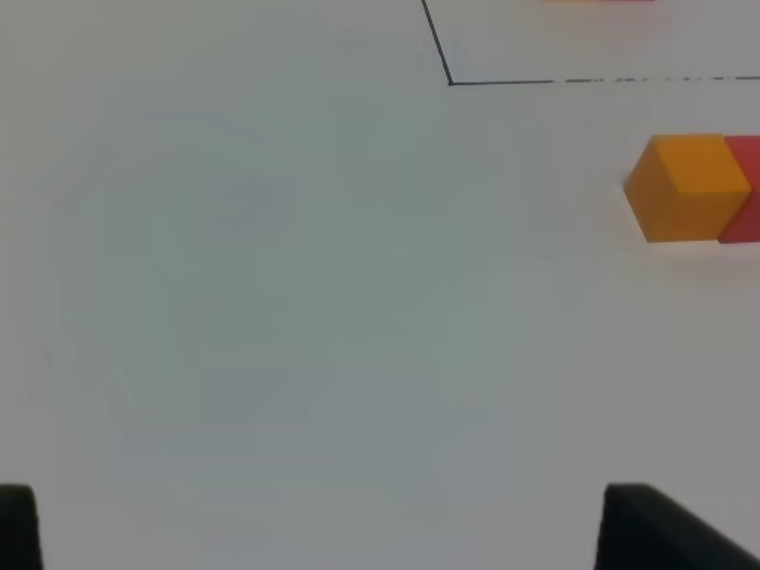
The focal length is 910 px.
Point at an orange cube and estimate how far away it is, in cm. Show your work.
Pixel: (687, 187)
Opposite edges: (626, 190), (750, 185)
Apparent span = sqrt((750 - 626)^2 + (190 - 185)^2) = 124 px
True span ≈ 5.0 cm
Distance from the camera = focal length * true span / apparent span = 910 * 5.0 / 124 = 36.7 cm
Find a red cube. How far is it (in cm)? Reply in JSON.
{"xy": [753, 181], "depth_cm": 37.1}
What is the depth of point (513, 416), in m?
0.325
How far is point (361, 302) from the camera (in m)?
0.357
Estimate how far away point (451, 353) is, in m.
0.343
